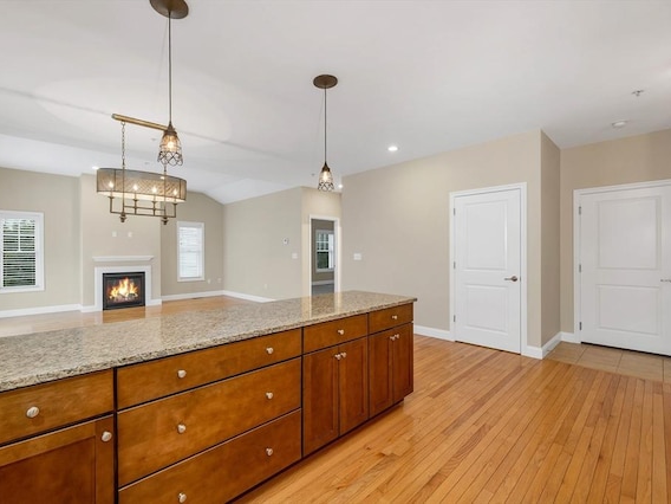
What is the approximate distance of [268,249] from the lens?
27.4 ft

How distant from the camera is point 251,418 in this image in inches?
66.0

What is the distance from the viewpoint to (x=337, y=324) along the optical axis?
2.17 meters

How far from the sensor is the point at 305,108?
10.9 feet

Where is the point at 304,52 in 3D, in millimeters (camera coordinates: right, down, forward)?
(-239, -1485, 2400)

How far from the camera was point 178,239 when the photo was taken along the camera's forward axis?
893 centimetres

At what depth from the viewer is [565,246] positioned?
477 cm

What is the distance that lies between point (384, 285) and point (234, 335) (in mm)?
4177

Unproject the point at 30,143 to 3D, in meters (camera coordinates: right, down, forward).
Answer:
(-5.01, -1.77, 5.03)

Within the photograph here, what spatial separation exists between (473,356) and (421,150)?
9.44 ft

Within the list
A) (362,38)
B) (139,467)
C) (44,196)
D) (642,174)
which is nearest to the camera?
(139,467)

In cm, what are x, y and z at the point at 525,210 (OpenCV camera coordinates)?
(232, -52, 410)

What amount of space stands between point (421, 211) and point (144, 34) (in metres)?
4.04

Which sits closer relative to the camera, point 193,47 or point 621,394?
point 193,47

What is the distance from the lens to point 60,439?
110 cm

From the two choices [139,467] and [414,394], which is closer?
[139,467]

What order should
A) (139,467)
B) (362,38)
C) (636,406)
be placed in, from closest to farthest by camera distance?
1. (139,467)
2. (362,38)
3. (636,406)

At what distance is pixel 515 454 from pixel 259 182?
280 inches

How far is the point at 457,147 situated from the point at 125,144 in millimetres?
4566

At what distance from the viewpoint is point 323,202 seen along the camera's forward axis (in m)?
7.99

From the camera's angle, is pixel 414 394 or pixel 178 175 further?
pixel 178 175

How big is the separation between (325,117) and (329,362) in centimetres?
262

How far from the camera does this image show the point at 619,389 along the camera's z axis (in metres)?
3.20
